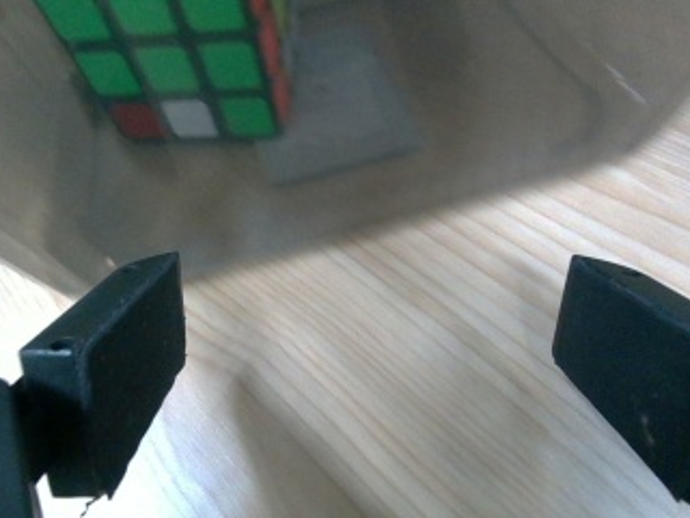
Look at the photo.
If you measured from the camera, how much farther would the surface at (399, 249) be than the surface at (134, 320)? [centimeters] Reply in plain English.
Around 6.3 cm deeper.

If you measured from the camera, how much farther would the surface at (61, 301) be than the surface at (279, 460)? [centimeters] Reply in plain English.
Around 2.6 cm deeper.

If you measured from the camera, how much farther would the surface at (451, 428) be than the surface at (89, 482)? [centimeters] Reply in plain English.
Around 4.6 cm deeper.

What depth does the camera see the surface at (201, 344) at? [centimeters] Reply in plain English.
Roughly 12.2 cm.

